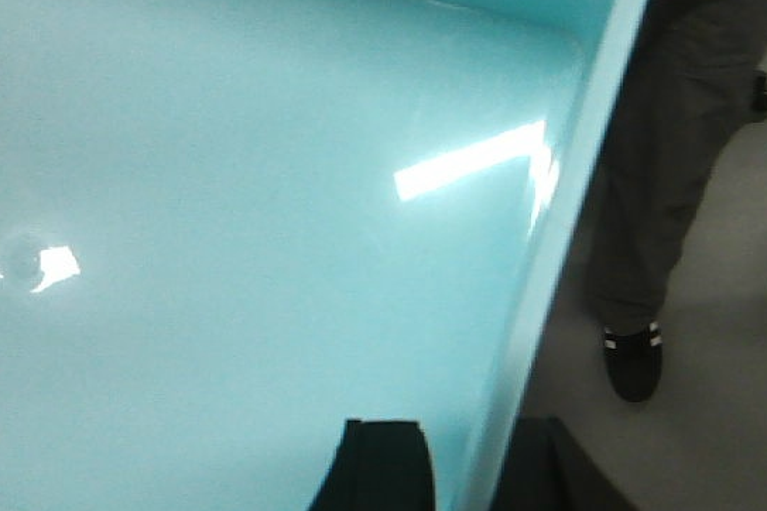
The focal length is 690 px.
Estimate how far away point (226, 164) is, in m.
0.195
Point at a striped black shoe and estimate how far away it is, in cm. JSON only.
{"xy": [632, 356], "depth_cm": 125.9}
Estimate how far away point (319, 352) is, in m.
0.189
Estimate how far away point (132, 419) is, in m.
0.188
